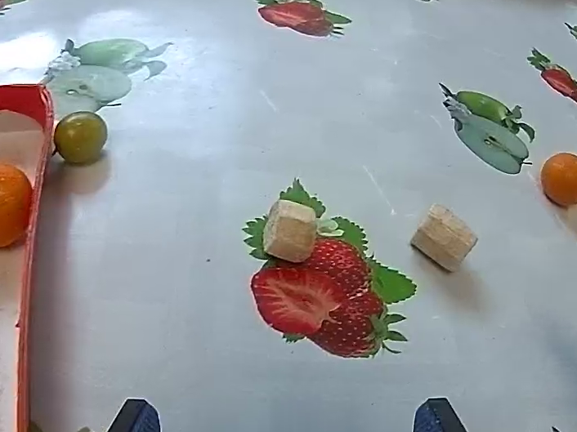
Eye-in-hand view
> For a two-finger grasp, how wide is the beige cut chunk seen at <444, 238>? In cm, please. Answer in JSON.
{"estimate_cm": 2.6}
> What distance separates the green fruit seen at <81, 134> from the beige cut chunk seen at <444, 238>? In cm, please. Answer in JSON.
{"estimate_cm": 17.9}
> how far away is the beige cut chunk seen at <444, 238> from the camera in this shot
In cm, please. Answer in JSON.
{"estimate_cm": 22.4}
